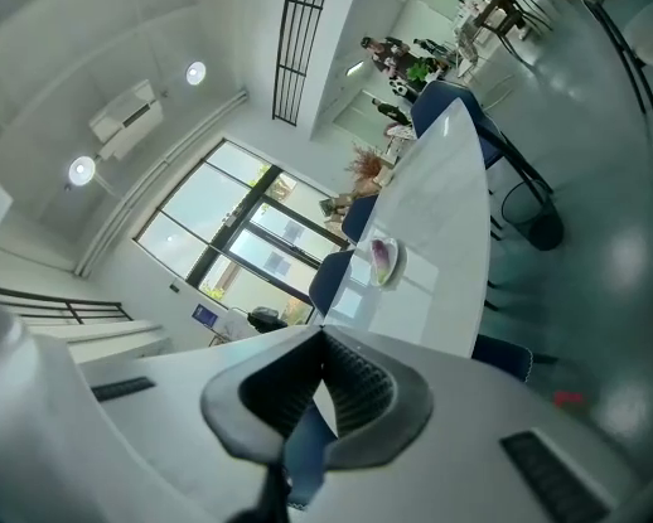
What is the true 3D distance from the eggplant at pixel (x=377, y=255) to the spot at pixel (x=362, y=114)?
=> approx. 6.90 m
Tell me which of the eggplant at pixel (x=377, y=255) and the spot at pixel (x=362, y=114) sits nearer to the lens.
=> the eggplant at pixel (x=377, y=255)
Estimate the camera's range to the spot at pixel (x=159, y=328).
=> approx. 2.88 m
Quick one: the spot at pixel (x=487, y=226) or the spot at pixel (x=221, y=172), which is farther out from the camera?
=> the spot at pixel (x=221, y=172)
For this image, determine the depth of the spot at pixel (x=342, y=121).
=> approx. 4.95 m
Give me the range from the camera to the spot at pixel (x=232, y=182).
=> approx. 4.09 m
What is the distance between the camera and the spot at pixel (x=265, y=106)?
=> approx. 4.15 m
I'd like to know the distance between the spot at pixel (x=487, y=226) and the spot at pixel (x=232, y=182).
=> approx. 4.98 m
